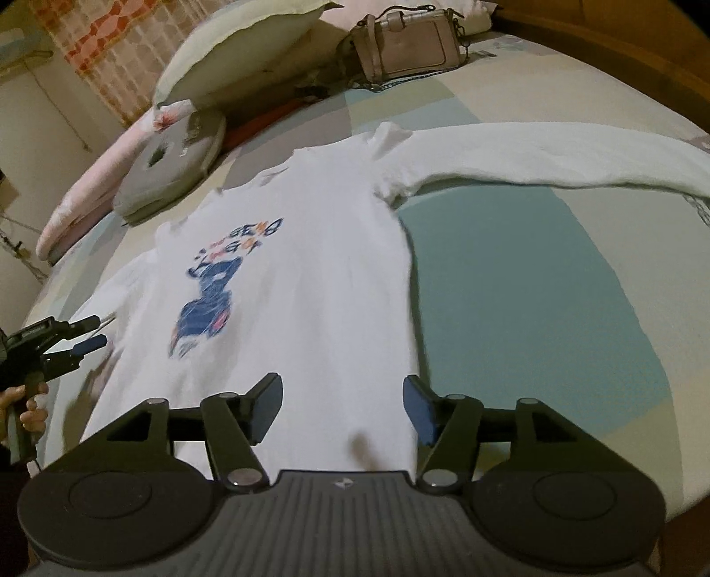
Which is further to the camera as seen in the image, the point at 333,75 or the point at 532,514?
the point at 333,75

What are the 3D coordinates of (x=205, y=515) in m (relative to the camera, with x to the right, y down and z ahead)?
(-0.022, 0.034, 0.042)

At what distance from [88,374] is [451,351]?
19.40 inches

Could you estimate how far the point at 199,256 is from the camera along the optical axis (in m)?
0.403

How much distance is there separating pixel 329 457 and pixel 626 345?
0.199 meters

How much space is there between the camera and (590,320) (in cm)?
16.5

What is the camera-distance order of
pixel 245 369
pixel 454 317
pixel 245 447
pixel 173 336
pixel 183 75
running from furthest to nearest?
pixel 183 75, pixel 173 336, pixel 245 369, pixel 454 317, pixel 245 447

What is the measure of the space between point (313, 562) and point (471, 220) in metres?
0.267

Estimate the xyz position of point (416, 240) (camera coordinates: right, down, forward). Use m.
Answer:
(0.061, -0.053, 0.267)

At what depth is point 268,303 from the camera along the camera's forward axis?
0.940 feet

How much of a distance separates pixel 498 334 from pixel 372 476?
16.6cm

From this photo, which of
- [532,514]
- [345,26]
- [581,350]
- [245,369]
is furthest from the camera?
[345,26]

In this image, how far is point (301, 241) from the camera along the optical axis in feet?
1.040

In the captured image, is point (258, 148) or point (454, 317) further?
point (258, 148)

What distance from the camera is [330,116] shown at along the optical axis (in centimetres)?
52.5

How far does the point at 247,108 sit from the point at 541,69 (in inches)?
26.06

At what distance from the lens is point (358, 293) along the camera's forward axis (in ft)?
0.823

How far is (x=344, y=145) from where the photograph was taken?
41.3 cm

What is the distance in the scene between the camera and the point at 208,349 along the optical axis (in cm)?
28.3

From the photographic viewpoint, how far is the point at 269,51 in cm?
54.0

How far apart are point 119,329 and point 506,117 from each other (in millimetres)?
606

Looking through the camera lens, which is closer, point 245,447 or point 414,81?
point 245,447

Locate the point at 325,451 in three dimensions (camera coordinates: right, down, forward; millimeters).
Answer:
(-11, 92, 193)
